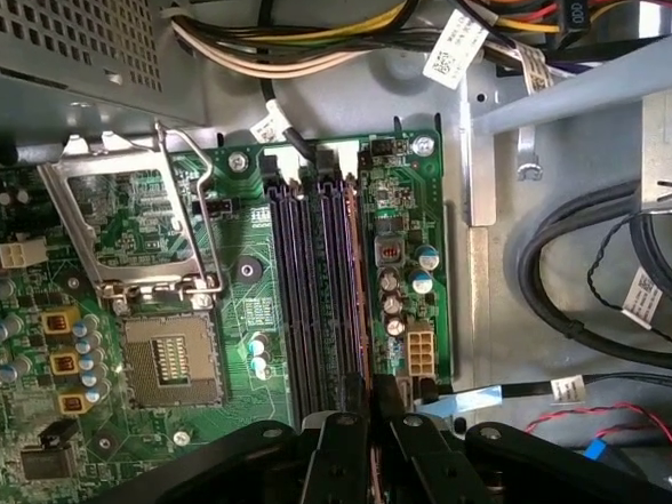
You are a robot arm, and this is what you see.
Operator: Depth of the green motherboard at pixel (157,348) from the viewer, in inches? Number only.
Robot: 7.6
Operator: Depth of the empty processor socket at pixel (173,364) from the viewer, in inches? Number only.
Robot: 7.6
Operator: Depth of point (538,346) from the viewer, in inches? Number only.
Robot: 7.9
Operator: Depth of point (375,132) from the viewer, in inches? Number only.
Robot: 7.2
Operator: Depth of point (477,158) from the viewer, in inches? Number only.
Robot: 6.9
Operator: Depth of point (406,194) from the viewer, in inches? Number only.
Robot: 7.0
